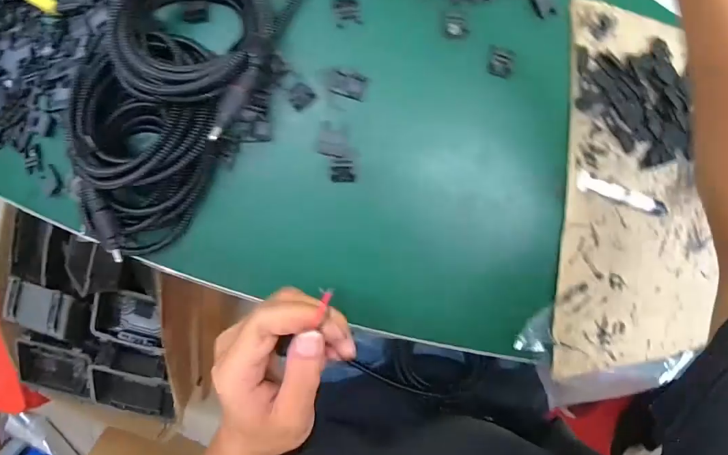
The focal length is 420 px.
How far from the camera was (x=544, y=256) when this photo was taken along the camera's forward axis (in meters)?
0.36

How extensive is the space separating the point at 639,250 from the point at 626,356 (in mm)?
118

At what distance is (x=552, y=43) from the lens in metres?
0.33

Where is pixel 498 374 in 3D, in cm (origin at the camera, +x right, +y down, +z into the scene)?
(14.8, 16.9, 44.0)

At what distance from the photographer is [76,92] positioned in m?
0.27

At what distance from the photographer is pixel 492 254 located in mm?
356

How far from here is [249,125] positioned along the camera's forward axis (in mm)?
324

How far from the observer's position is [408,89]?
0.33m

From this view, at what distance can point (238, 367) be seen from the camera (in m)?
0.21

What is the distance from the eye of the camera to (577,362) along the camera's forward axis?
0.36 metres

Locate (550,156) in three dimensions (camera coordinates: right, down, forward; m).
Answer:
(0.164, -0.062, 0.341)

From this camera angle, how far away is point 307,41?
317 mm

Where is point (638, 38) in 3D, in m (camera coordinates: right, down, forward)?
(0.270, -0.188, 0.323)
